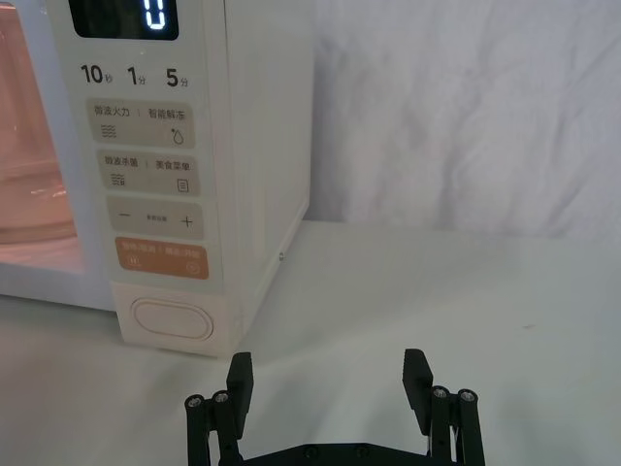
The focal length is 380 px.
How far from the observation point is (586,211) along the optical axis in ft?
1.72

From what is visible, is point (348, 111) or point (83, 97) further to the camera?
point (348, 111)

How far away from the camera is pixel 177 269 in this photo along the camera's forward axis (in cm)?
23.0

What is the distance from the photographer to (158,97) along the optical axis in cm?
18.6

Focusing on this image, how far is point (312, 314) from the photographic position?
330mm

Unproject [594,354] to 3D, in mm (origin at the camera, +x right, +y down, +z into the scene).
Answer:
(218, 90, 293)

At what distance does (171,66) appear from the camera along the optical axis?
17.9cm

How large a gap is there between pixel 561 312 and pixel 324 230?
0.27 meters

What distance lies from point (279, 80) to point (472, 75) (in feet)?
0.99

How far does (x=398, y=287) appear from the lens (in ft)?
1.22

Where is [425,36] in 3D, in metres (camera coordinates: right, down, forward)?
(0.136, -0.247, 0.463)

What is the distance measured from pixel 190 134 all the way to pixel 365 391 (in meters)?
0.19

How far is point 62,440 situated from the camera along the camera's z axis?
0.21 metres

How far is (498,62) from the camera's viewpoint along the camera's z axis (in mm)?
465

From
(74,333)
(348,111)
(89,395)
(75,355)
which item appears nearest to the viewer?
(89,395)

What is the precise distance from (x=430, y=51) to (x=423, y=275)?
0.28 m

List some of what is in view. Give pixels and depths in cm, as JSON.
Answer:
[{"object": "button", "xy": [172, 321], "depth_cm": 25.1}]

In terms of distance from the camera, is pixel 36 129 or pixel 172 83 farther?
pixel 36 129
